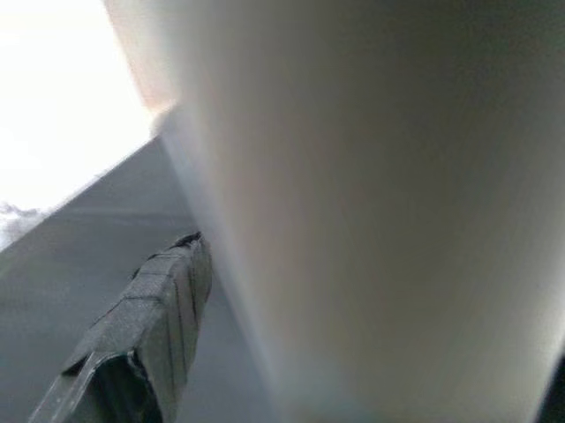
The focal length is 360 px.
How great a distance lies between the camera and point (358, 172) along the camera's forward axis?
2.09 inches

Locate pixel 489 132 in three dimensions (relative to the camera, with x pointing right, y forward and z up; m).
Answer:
(0.026, 0.046, 0.010)

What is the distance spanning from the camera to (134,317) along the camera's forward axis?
6.3 cm

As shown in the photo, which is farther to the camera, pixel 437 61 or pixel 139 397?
pixel 139 397

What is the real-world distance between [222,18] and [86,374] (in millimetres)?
66

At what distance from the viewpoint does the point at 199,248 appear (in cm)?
8.7

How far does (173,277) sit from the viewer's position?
74 millimetres

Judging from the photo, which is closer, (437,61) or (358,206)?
(437,61)

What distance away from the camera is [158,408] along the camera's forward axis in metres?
0.062

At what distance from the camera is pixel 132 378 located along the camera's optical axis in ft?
0.192

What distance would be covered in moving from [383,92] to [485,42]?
13mm

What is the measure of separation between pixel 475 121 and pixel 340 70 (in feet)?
0.059

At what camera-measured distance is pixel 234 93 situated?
62 millimetres

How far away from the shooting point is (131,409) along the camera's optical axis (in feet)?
0.195

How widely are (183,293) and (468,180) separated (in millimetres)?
57

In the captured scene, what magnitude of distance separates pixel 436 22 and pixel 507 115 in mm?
29

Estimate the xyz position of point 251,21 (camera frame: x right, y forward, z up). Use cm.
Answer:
(-0.4, 4.5, 2.3)

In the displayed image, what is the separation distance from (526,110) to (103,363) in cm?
8.3

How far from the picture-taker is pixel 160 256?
0.273 feet

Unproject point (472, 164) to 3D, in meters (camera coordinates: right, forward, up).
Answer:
(0.025, 0.047, 0.005)
